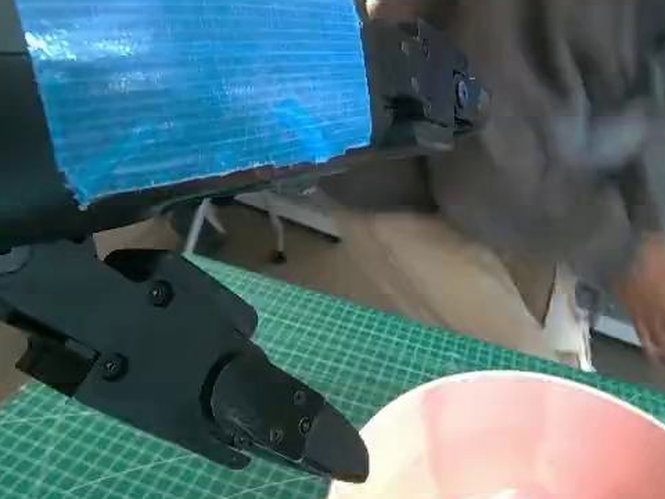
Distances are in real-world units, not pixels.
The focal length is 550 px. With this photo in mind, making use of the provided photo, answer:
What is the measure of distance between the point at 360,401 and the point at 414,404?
120 millimetres

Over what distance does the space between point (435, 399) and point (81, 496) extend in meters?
0.203

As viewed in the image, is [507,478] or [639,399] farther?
[639,399]

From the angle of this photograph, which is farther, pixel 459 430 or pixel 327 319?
pixel 327 319

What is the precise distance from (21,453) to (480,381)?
0.266 meters

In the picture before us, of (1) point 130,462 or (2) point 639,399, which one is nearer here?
(1) point 130,462

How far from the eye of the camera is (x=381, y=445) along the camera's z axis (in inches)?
9.99

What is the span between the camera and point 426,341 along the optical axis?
440 millimetres

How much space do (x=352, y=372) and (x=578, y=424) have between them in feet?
0.555

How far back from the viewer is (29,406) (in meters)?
0.355

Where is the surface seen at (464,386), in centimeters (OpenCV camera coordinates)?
(7.0, 7.2, 28.1)

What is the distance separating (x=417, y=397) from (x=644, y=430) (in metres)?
0.120

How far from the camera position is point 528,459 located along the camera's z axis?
0.300 m

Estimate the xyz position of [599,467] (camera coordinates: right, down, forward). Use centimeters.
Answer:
(14.5, 11.9, 28.2)

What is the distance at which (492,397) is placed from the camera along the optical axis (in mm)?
288

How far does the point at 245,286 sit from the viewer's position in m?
0.481

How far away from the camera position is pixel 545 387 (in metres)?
0.285

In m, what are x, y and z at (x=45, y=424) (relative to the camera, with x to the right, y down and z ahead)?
(-0.175, 0.107, 0.344)

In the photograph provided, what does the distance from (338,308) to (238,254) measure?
1252 mm

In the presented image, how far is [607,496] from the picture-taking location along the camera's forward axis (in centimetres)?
28.0

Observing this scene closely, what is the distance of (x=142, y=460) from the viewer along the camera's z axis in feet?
1.080
